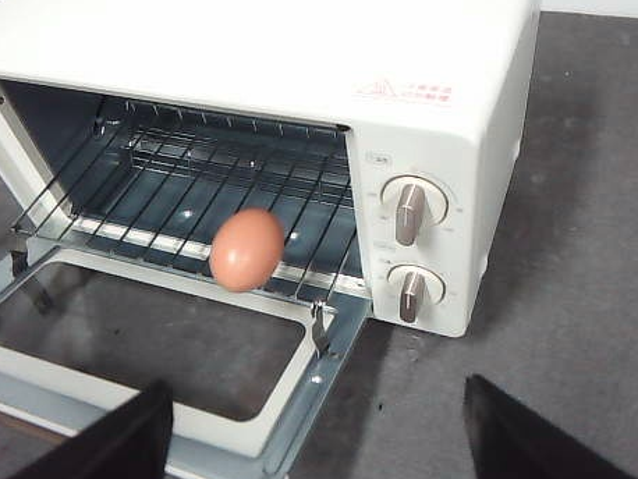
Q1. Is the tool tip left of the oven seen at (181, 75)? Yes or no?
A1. no

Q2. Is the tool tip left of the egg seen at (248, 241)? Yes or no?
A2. no

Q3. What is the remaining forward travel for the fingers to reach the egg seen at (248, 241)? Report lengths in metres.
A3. 0.268 metres or so.

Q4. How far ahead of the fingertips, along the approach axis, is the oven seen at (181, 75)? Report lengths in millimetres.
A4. Around 260 millimetres to go.

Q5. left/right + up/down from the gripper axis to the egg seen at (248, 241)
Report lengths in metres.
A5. Move 0.044 metres to the left and 0.069 metres down.

